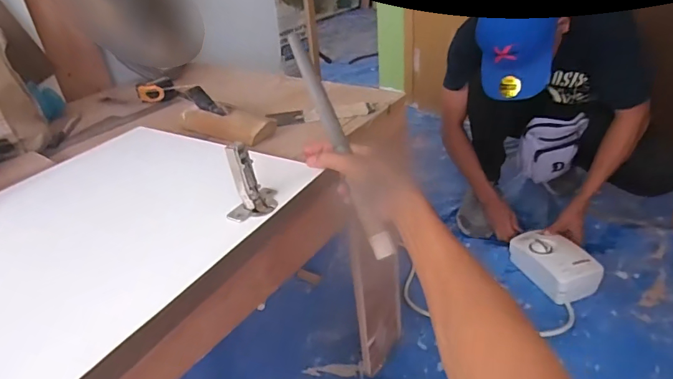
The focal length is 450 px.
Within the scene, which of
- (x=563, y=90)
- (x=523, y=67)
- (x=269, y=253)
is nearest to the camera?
(x=269, y=253)

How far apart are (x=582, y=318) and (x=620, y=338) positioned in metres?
0.08

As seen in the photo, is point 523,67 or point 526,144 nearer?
point 523,67

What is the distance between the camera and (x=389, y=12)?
2.38m

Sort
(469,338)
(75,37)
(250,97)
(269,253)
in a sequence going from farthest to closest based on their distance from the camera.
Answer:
(75,37) → (250,97) → (269,253) → (469,338)

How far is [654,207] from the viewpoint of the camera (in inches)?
58.43

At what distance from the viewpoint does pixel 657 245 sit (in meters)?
1.25

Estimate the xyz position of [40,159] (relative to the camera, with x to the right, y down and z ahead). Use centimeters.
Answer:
(-41.2, -4.1, 62.2)

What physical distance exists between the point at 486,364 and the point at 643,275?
3.770 feet

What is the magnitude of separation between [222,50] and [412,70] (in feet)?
4.03

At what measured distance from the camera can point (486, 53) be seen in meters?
1.07

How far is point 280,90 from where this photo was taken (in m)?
0.88

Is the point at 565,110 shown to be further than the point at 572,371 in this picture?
Yes

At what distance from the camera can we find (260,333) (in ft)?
3.65

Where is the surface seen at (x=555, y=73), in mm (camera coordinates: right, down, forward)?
(661, -351, 1352)

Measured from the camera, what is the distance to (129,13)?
1.01 m

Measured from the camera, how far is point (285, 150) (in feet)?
2.05

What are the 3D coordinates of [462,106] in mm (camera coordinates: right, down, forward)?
(376, -248, 1334)

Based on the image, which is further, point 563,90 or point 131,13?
point 563,90

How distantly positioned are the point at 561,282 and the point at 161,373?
97.0 centimetres

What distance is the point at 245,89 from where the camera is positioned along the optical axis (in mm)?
871

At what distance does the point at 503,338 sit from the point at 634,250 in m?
1.21

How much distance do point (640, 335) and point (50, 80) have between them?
1385mm
